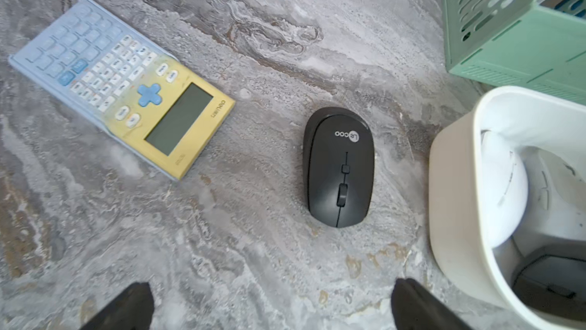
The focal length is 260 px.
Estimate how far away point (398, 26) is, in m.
0.298
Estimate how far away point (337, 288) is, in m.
0.204
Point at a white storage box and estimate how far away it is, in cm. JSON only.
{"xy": [561, 130], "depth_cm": 23.0}
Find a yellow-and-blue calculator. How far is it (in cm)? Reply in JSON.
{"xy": [91, 61], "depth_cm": 21.1}
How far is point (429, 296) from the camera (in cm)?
8.0
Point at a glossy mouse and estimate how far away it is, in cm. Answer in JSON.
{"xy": [339, 143], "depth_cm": 20.9}
